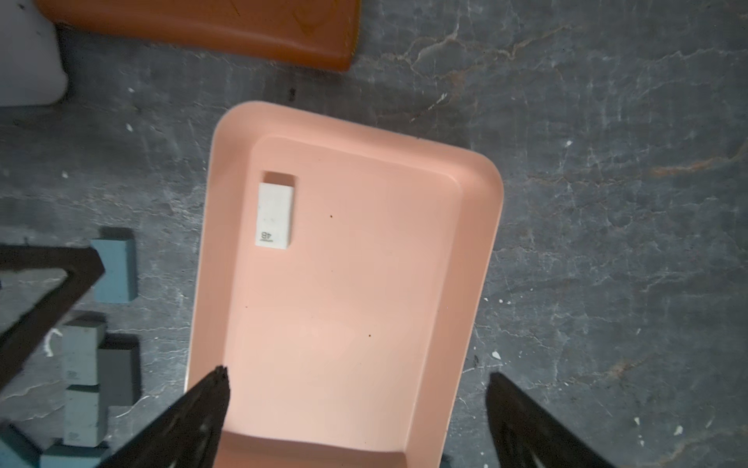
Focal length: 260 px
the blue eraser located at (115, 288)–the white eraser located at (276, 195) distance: 13.5 cm.
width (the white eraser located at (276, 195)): 2.5 cm.
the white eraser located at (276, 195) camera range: 19.5 cm.
